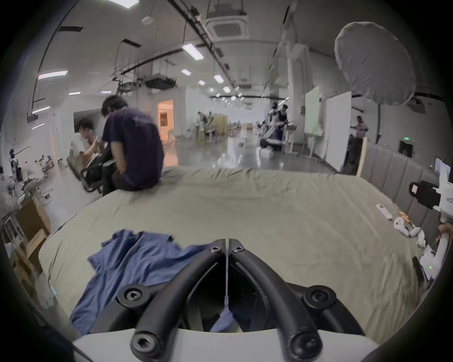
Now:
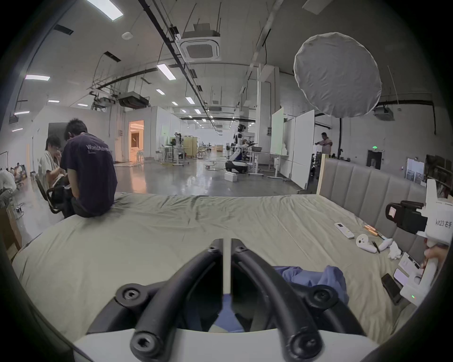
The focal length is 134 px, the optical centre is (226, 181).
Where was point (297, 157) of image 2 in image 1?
[331, 138]
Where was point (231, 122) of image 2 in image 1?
[260, 100]
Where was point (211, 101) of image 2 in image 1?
[239, 79]
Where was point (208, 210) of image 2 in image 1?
[265, 181]
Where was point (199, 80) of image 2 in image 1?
[226, 58]
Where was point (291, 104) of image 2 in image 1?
[323, 83]
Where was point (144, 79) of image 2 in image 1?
[168, 61]
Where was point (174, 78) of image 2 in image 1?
[201, 57]
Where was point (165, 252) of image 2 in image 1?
[237, 221]
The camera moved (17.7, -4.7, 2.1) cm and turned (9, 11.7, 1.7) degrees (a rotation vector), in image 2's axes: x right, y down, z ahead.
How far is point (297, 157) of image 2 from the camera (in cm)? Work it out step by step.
In image 1: (331, 138)
Lens distortion: too large to triangulate
Depth ≈ 302.7 cm
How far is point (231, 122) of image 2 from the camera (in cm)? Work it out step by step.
In image 1: (260, 100)
Lens distortion: too large to triangulate
Depth ≈ 685.3 cm
